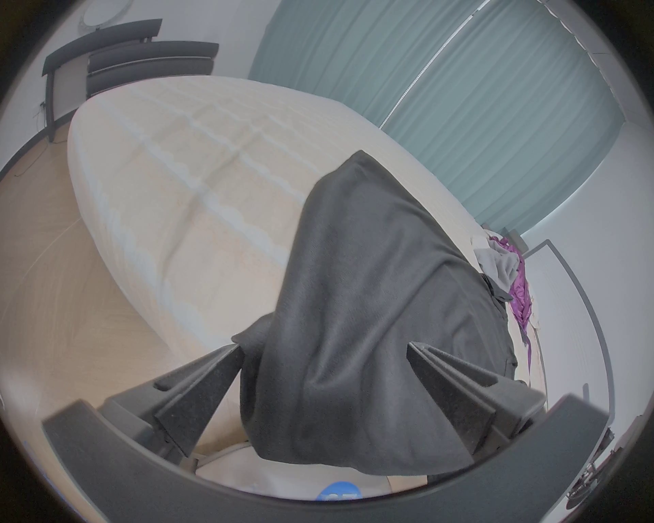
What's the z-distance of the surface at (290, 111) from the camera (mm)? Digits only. 348
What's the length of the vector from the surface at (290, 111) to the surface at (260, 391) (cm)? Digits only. 51.9
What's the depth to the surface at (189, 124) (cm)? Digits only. 16.2
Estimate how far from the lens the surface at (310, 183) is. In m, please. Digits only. 0.210
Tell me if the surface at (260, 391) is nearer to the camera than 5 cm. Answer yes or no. no
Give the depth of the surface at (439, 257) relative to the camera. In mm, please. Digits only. 265
